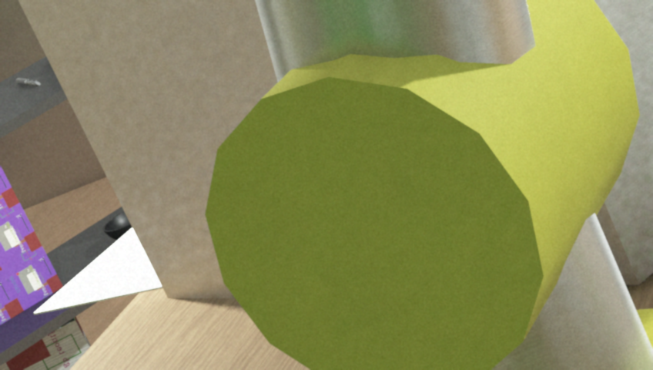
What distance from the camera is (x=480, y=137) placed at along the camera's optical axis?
50.0cm

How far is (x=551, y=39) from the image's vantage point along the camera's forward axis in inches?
21.90

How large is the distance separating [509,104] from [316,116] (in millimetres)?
53

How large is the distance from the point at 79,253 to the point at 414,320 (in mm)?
2159

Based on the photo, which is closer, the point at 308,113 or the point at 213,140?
the point at 308,113

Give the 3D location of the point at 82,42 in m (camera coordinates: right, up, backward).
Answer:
(-0.121, 0.071, -0.931)

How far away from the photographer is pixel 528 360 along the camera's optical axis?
0.552m

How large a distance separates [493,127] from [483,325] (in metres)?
0.058

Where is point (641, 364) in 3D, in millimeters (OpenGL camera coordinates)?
(97, -55, -574)

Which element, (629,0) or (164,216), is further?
(164,216)

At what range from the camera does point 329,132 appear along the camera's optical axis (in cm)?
51.8

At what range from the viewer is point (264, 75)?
83.6 centimetres

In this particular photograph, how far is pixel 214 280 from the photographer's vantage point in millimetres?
957

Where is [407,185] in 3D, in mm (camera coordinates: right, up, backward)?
(22, 0, -515)

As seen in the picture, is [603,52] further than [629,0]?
No

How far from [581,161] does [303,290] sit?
89 millimetres

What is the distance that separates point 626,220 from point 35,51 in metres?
3.522

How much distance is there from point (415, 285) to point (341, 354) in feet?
0.119

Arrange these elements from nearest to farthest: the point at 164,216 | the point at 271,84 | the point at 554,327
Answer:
the point at 554,327 < the point at 271,84 < the point at 164,216

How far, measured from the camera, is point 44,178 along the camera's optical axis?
4.268 m

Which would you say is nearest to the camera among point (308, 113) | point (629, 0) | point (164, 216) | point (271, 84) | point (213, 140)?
point (308, 113)

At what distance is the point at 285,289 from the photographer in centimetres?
54.7

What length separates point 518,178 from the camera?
19.86 inches
